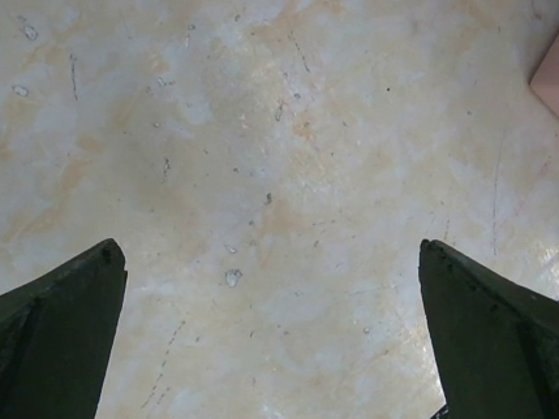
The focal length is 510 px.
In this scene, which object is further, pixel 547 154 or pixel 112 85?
pixel 547 154

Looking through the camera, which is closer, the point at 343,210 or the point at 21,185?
the point at 21,185

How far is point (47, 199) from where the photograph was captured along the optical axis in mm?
219

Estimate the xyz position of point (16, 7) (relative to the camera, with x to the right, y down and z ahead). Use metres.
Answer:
(-0.106, -0.082, 0.198)

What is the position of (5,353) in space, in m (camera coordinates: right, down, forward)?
(-0.045, 0.024, 0.083)

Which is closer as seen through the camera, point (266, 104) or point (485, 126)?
point (266, 104)

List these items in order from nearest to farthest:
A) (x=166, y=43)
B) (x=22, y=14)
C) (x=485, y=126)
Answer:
(x=22, y=14) → (x=166, y=43) → (x=485, y=126)

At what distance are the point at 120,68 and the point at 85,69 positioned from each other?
0.015 m

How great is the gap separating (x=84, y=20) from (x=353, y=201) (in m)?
0.158

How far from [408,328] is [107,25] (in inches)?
9.18

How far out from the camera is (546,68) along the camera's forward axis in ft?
0.961

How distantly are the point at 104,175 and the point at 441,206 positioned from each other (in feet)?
0.615

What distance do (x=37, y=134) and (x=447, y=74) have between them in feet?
0.697

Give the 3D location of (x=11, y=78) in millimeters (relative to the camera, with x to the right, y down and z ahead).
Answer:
(-110, -54, 203)

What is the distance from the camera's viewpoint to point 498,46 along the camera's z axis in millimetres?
290

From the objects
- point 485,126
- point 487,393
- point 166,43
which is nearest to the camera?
point 487,393

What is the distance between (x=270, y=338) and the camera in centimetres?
27.4

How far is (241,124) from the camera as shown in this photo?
244mm

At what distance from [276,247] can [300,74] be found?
8.8 cm

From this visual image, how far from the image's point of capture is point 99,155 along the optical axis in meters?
0.223

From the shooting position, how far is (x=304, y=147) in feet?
0.847

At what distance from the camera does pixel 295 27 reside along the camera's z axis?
243mm

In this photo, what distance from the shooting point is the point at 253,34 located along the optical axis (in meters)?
0.236
